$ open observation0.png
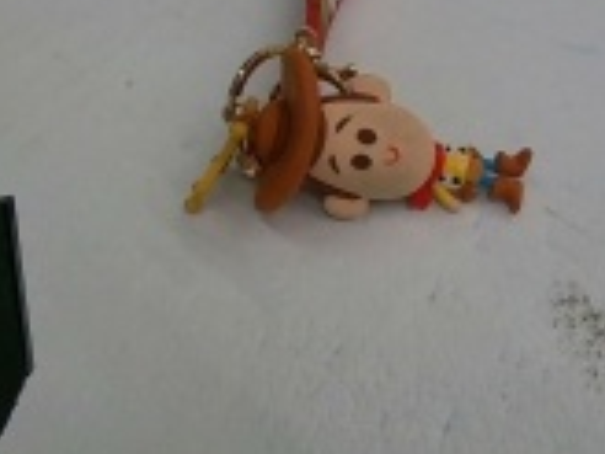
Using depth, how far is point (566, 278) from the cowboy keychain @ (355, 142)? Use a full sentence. The straight-line distance between point (566, 278) and the cowboy keychain @ (355, 142) is 2.3in.
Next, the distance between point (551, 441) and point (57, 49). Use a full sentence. The Euclidean distance from point (551, 441) to point (57, 49) measures 7.0in.
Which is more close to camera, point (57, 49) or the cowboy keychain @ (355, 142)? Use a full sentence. Of point (57, 49) and the cowboy keychain @ (355, 142), the shallower in depth is the cowboy keychain @ (355, 142).
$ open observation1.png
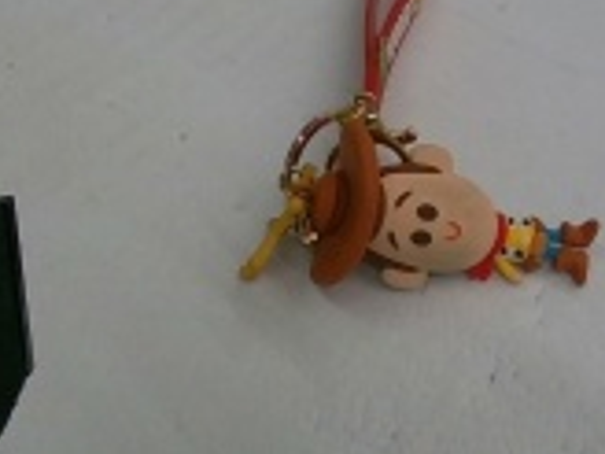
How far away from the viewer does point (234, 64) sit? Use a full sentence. In this image, the depth of point (234, 64) is roughly 10.0in.
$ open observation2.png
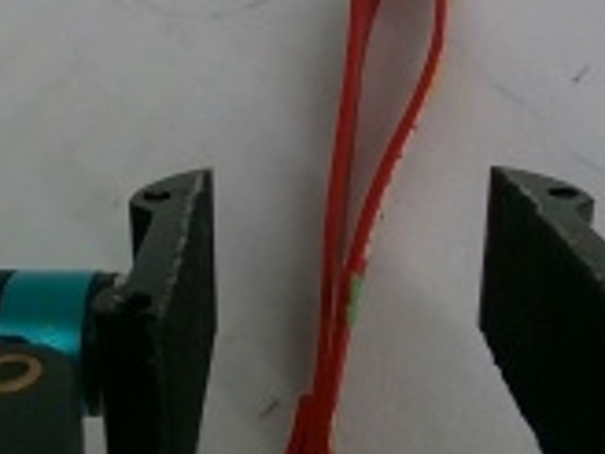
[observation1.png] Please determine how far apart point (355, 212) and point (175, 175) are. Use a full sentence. distance from point (355, 212) to point (175, 175) is roughly 2.4in
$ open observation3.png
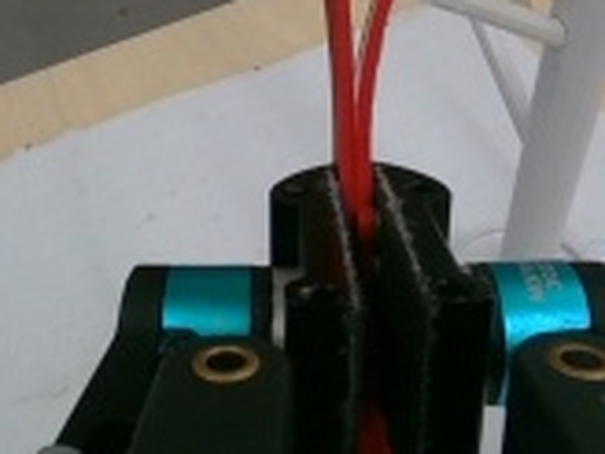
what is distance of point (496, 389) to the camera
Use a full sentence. From the lens, point (496, 389) is about 3.3in away.
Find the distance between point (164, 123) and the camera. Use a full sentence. Looking through the camera, point (164, 123) is about 16.2in away.
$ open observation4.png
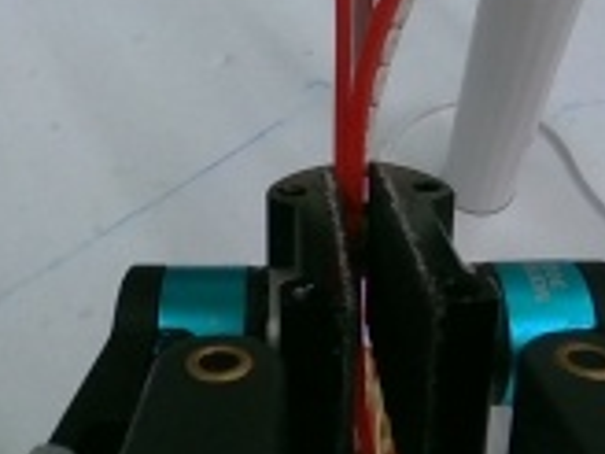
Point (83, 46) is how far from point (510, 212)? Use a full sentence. The straight-line distance between point (510, 212) and point (83, 46) is 6.1in.
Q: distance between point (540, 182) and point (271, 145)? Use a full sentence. A string stretched from point (540, 182) to point (271, 145) would measure 3.2in.
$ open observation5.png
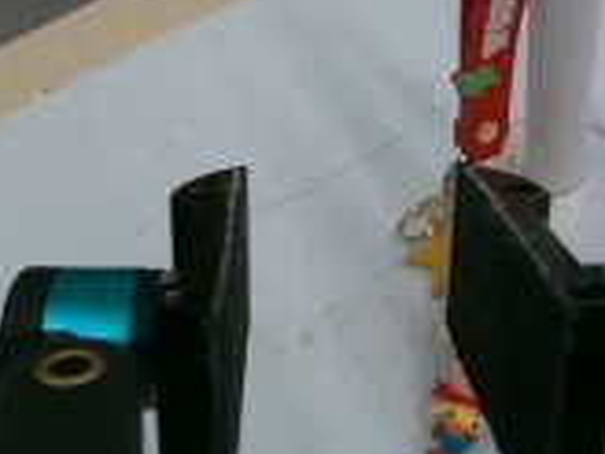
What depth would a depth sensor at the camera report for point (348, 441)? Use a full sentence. The depth of point (348, 441) is 10.2in.
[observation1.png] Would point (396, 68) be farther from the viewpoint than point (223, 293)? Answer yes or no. Yes
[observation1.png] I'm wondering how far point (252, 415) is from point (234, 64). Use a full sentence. The actual distance between point (234, 64) and point (252, 415) is close to 4.7in.
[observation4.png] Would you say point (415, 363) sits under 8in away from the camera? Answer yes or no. Yes
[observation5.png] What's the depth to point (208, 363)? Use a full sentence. Point (208, 363) is at a depth of 3.0in.
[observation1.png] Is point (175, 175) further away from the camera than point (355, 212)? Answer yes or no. Yes
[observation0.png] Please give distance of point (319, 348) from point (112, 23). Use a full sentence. Point (319, 348) and point (112, 23) are 5.2in apart.
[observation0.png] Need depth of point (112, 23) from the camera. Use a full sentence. Point (112, 23) appears at a camera distance of 9.9in.
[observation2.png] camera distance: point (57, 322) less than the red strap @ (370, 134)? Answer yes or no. Yes
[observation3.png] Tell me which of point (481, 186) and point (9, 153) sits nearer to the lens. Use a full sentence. Of point (481, 186) and point (9, 153), the shallower in depth is point (481, 186).
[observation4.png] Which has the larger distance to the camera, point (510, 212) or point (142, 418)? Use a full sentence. Measured from the camera, the farther of point (510, 212) and point (142, 418) is point (510, 212).
